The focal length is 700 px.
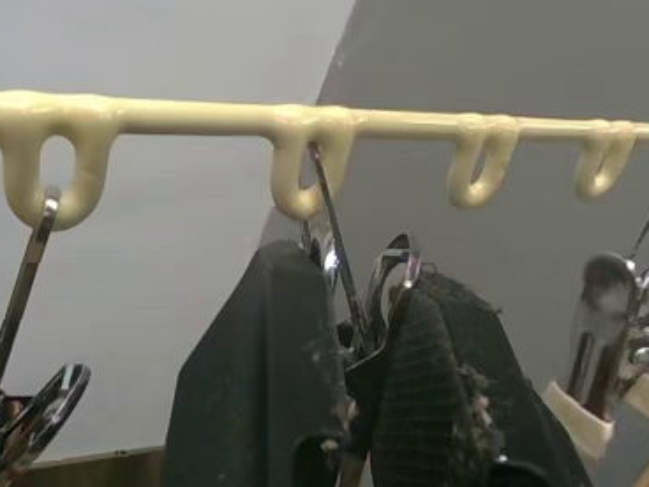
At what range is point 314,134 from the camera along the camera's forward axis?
106 millimetres

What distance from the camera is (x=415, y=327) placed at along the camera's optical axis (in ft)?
0.265

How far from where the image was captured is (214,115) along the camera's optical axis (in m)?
0.108

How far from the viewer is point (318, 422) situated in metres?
0.065

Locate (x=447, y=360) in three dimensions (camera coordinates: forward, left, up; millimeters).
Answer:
(75, -13, -13)

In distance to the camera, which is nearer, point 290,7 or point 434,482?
point 434,482

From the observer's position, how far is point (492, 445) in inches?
2.62

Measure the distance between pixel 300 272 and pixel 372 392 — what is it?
19 mm

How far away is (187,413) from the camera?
0.067 meters

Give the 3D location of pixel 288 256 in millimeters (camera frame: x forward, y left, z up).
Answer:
(89, 5, -2)

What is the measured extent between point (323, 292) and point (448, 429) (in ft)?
0.068

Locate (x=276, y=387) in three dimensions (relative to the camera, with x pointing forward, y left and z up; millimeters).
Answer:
(67, 5, -14)

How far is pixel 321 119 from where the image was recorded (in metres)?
0.107

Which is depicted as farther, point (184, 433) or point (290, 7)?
point (290, 7)

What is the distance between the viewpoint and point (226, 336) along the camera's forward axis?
0.247 feet

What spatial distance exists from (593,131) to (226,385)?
11.7cm

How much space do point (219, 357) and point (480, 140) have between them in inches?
3.35

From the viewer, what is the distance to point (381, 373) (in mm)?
87

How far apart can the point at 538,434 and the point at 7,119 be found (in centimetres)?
7.5

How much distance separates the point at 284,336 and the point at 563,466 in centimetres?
3.0
